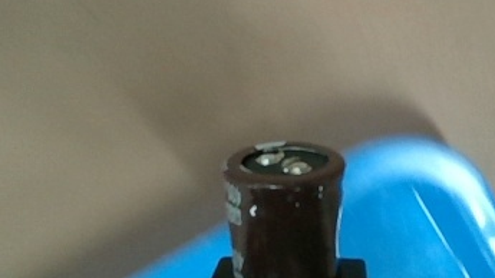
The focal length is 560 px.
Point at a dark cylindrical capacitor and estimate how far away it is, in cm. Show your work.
Pixel: (281, 184)
Opposite edges: (234, 275), (335, 275)
Size in the image = 335 - 234 = 101 px
Real size: about 2.5 cm
Distance = focal length * real size / size in the image = 560 * 2.5 / 101 = 13.9 cm
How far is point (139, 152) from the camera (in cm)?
22.5
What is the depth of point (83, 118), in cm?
22.1
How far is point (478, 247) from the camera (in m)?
0.208
